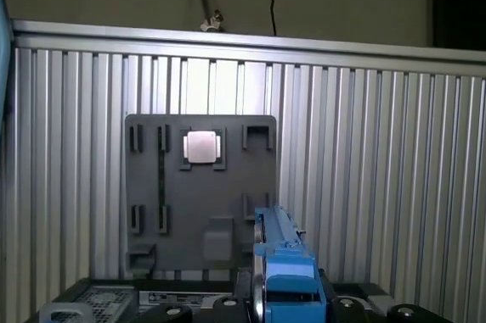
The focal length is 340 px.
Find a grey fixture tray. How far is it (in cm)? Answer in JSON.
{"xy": [200, 170], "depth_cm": 45.9}
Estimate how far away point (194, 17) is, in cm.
117.1
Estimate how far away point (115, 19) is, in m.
1.16
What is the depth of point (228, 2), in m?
1.18
